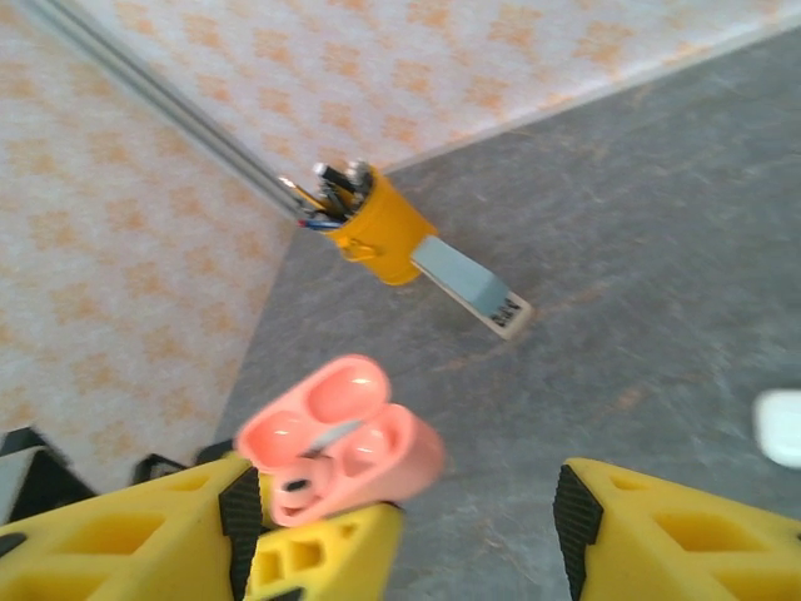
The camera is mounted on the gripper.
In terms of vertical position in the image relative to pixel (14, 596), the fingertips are further up.
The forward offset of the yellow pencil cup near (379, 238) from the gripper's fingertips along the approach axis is 43.0 cm.
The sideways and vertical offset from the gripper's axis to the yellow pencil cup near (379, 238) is 2.8 cm to the left and 10.1 cm down.
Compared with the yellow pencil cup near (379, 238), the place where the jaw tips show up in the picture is lower.
